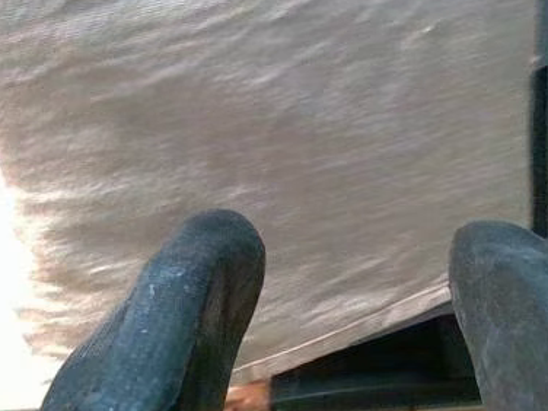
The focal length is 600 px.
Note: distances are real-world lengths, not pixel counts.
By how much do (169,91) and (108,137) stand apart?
0.04 metres

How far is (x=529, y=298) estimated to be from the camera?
0.07m

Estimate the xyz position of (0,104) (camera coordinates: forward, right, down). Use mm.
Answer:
(274, -125, -47)

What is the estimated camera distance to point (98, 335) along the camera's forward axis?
0.07m

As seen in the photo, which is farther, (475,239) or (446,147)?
(446,147)

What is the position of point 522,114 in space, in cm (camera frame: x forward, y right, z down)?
(32.4, 14.0, -5.1)

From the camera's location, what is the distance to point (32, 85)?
269 mm

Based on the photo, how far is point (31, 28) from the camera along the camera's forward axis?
0.26 m

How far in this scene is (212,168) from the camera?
0.979ft

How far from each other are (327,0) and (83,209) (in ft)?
0.51

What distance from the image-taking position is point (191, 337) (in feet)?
0.21

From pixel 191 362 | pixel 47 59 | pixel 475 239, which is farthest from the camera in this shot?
pixel 47 59

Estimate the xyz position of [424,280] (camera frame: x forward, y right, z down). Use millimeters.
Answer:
(354, 91, 45)

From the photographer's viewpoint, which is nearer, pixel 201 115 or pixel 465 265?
pixel 465 265

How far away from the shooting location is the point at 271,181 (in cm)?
30.8

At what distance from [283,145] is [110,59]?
9.2cm

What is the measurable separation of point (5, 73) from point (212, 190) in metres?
0.11

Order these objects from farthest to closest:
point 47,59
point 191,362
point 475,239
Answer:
1. point 47,59
2. point 475,239
3. point 191,362

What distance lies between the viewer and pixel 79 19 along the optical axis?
0.26 meters

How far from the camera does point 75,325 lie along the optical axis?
0.34m

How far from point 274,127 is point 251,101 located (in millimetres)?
19

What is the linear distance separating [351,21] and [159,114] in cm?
10.2

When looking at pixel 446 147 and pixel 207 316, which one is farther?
pixel 446 147
